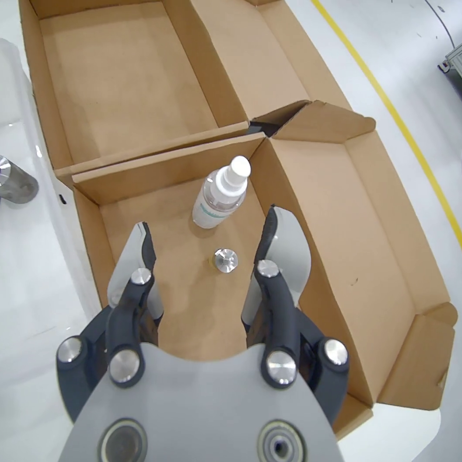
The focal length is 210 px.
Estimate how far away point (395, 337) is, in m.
0.262
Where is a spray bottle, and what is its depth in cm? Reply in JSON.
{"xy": [221, 198], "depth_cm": 17.4}
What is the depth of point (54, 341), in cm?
22.4
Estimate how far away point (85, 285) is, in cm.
15.7
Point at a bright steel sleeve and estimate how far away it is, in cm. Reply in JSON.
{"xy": [5, 180], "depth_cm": 20.0}
